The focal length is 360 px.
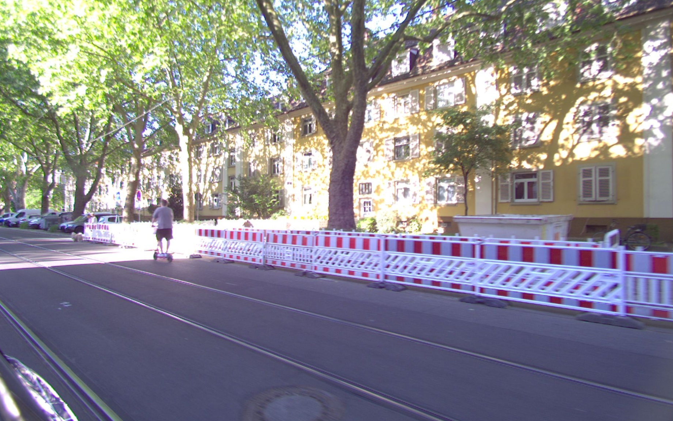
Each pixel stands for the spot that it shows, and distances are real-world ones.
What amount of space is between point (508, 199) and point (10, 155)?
5516 centimetres

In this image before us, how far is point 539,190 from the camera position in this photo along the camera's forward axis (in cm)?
2339

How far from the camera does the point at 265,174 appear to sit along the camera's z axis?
114ft

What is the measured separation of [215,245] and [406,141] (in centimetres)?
1518

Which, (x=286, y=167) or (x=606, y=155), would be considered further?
(x=286, y=167)

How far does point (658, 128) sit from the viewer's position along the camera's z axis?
53.2 ft

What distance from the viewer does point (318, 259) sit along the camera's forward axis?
1124 centimetres

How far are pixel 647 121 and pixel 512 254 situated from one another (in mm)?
15621

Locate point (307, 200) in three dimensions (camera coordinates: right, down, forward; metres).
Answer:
(-2.41, -0.80, 30.51)

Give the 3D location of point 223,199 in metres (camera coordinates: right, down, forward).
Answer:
(-12.23, -1.20, 38.93)

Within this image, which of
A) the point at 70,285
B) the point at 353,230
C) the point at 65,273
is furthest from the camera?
the point at 353,230

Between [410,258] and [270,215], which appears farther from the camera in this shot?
[270,215]

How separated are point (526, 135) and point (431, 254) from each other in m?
15.7

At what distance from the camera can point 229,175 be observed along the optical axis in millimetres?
38211

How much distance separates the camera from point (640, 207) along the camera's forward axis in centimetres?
1672

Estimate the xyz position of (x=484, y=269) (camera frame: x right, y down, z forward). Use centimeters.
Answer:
(347, 134, 867)

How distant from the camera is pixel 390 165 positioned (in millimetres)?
25123

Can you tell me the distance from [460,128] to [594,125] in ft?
20.5

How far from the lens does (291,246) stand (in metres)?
9.89

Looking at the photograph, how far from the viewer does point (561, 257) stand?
19.2ft

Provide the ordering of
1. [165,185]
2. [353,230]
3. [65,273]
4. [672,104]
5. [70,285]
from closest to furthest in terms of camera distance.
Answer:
1. [70,285]
2. [65,273]
3. [353,230]
4. [672,104]
5. [165,185]

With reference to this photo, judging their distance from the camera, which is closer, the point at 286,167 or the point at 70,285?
the point at 70,285

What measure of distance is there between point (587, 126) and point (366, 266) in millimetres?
14966
